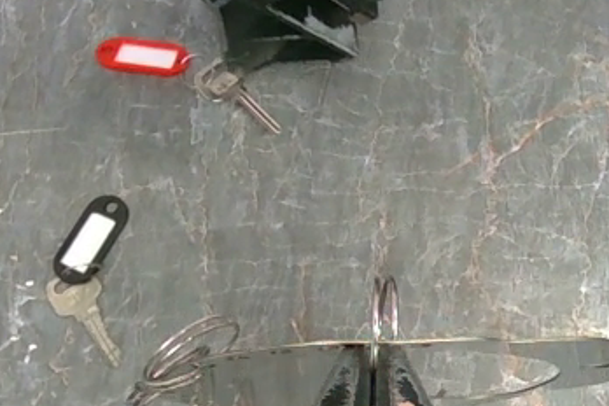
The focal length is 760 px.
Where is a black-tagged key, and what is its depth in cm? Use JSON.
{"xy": [100, 224], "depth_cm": 37.1}
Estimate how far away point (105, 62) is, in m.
0.391
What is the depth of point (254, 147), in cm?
38.7
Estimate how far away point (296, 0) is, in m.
0.307
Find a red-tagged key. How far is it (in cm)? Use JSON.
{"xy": [156, 58], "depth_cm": 39.1}
